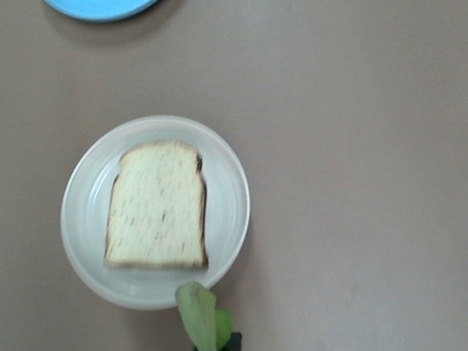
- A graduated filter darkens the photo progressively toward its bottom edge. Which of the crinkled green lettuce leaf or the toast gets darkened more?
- the crinkled green lettuce leaf
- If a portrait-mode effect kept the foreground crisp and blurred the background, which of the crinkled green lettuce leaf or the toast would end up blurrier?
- the toast
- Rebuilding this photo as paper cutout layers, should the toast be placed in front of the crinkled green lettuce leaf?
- no
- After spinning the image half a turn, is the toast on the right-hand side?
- yes
